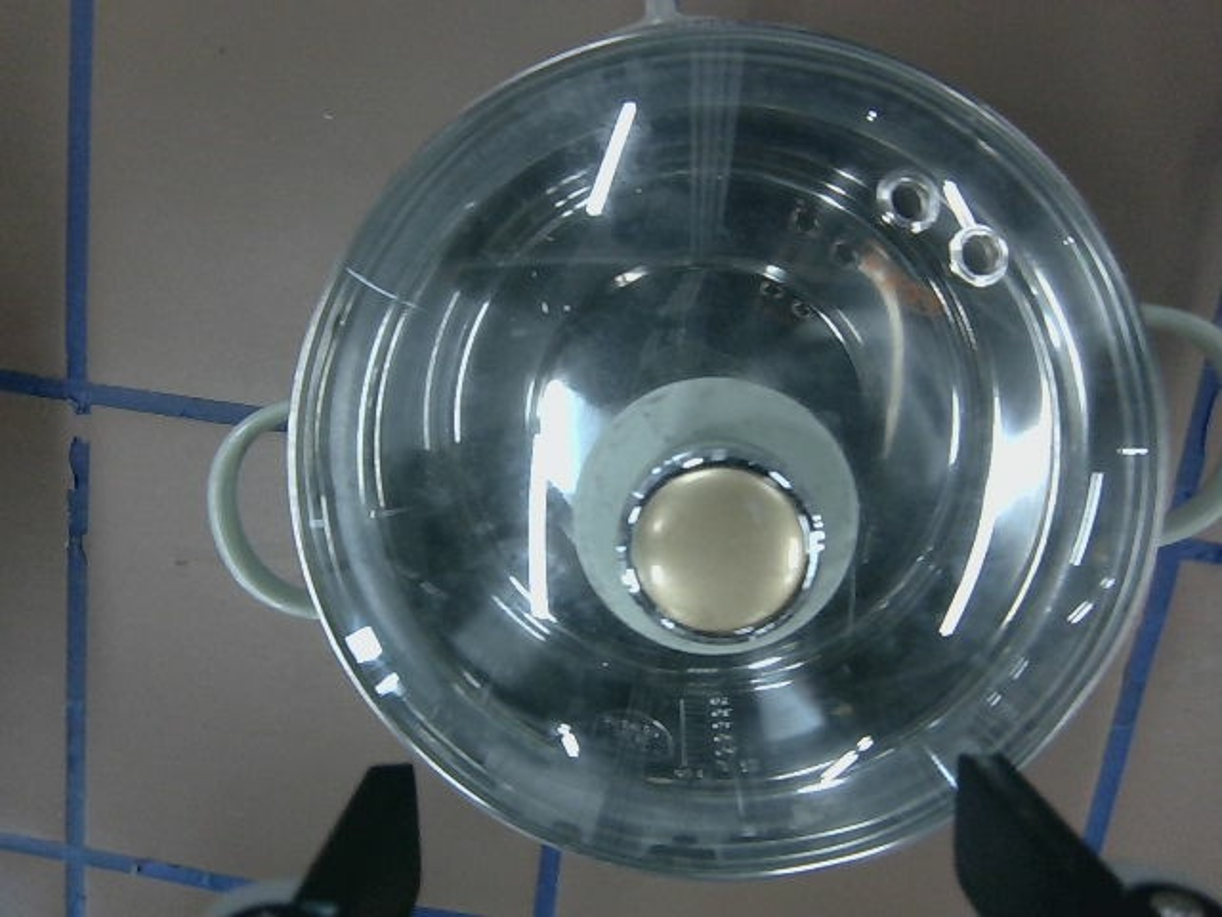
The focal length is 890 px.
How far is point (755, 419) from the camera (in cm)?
20.7
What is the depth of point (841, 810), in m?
0.263
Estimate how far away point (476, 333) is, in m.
0.277
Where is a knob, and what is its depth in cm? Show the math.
Location: (716, 556)
Opposite edges: (631, 551), (808, 551)
Span in pixels = 808 - 631 = 177 px
Physical span ≈ 3.8 cm
Distance = focal length · physical span / span in pixels = 890 · 3.8 / 177 = 19.1 cm
